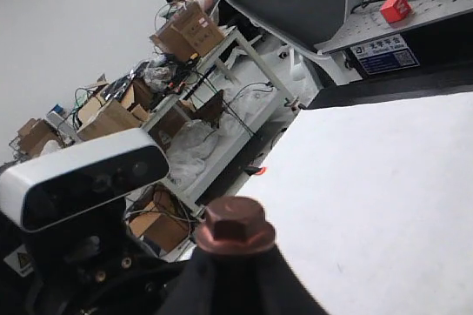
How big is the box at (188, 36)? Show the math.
True size ≈ 26.7 cm
Opposite edges: (171, 52), (209, 18)
Apparent size = √((209 - 171)² + (52 - 18)²) = 51 px
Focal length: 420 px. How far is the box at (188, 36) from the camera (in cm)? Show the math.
Distance = focal length × true size / apparent size = 420 × 26.7 / 51 = 219.9 cm
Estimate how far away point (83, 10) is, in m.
3.335
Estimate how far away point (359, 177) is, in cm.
57.9
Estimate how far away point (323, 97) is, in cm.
84.7
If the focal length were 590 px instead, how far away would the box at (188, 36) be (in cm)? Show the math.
Distance = focal length × true size / apparent size = 590 × 26.7 / 51 = 308.9 cm
